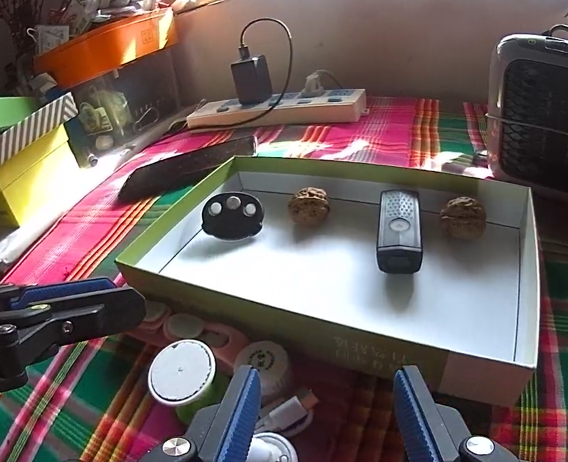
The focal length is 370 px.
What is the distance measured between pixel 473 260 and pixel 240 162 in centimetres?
20.6

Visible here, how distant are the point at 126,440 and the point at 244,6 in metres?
0.650

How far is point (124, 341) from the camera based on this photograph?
21.8 cm

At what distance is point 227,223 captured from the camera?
27.0cm

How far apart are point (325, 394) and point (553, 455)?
0.114 metres

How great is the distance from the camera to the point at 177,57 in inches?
26.50

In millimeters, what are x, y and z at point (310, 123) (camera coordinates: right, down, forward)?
(32, -141, 467)

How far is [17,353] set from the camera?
88 millimetres

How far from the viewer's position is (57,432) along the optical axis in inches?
6.59

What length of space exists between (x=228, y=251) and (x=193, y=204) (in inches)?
1.98

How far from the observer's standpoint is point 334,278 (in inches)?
8.76

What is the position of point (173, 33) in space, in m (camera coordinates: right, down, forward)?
(-0.209, -0.366, 0.594)

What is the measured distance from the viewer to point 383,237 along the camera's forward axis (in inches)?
8.39

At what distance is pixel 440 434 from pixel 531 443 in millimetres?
94

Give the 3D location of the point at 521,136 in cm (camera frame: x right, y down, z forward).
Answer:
(17.8, -7.9, 23.6)

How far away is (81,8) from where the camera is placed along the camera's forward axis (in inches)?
18.25

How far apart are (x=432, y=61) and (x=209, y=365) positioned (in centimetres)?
53.5

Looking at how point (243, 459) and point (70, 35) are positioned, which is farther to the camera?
point (70, 35)

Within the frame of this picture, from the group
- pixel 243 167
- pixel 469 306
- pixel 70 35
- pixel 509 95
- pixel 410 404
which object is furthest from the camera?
pixel 70 35

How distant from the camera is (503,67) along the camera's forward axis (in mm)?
224

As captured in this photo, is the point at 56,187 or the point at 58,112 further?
the point at 56,187

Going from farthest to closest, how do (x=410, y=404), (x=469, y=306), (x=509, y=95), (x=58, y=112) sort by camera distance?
(x=58, y=112)
(x=509, y=95)
(x=469, y=306)
(x=410, y=404)
